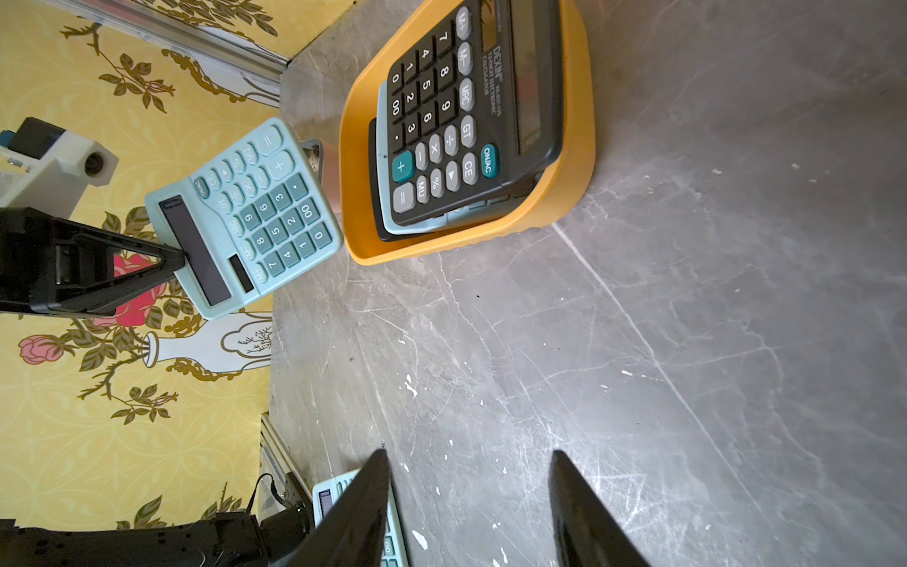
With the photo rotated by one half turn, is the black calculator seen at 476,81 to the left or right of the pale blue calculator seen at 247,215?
left
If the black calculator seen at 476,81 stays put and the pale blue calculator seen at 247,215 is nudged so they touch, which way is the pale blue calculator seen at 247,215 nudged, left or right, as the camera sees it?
right
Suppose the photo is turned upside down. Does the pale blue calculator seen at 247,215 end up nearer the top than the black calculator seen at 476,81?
yes
